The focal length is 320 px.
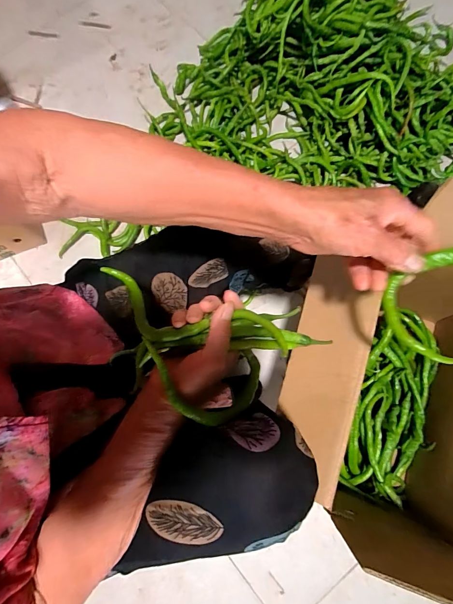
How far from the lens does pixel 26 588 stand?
0.248 m

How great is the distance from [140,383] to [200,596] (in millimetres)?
611

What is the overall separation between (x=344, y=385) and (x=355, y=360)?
1.42 inches

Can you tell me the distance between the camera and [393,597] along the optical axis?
0.568 m

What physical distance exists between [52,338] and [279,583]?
661mm

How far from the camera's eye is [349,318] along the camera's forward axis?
1.399ft

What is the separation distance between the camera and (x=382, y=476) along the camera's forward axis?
1.582ft

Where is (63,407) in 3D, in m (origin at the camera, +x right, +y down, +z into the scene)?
(-0.181, 0.123, 0.345)

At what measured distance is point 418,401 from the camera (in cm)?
52.1

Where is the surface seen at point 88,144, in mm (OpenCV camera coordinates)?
(-110, -121, 267)

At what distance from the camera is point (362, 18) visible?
779mm

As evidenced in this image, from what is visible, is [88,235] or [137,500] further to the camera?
[88,235]

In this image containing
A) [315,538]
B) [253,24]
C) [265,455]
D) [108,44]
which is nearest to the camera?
[265,455]

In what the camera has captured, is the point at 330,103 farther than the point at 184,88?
No

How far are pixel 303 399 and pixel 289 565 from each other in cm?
46.4

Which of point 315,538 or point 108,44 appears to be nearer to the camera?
point 315,538

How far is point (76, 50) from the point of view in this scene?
1.046 meters

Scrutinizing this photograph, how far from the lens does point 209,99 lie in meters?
0.910

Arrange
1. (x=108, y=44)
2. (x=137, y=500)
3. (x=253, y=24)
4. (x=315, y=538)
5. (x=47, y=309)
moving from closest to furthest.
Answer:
1. (x=137, y=500)
2. (x=47, y=309)
3. (x=315, y=538)
4. (x=253, y=24)
5. (x=108, y=44)

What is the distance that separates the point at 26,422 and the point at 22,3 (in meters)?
1.421

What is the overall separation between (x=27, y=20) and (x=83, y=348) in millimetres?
1248

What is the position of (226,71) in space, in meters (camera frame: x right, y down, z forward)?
(0.004, -0.605, 0.914)

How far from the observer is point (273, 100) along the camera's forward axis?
917 millimetres
